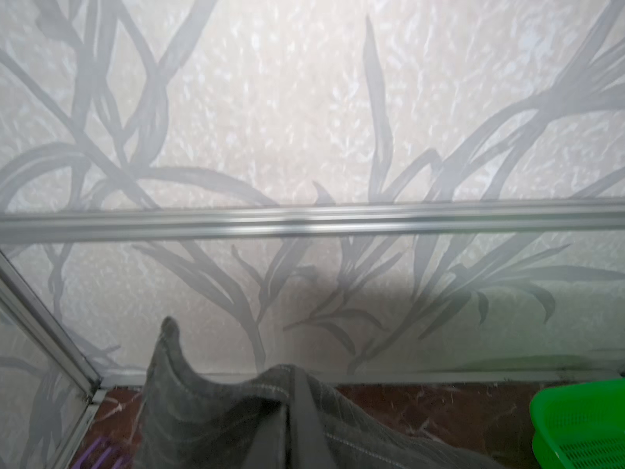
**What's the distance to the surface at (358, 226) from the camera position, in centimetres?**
36.2 centimetres

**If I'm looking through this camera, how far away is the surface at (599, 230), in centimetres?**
40.2 centimetres

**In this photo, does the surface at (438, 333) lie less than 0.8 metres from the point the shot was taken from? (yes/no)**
Yes

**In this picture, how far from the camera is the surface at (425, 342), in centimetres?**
57.3 centimetres

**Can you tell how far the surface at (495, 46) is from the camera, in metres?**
0.294 metres

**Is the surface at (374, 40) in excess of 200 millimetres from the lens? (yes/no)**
Yes

